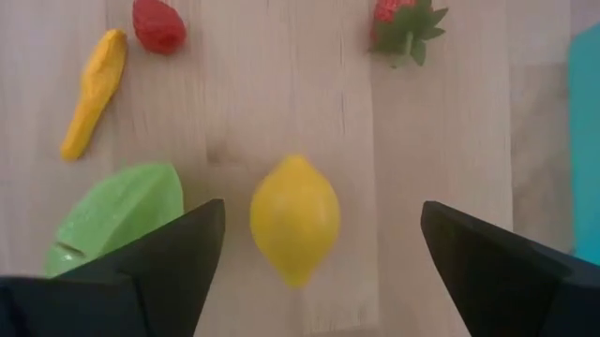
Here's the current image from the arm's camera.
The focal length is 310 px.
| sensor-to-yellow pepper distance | 14.2 centimeters |
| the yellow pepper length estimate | 6.9 centimeters |
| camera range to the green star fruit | 12.3 centimeters |
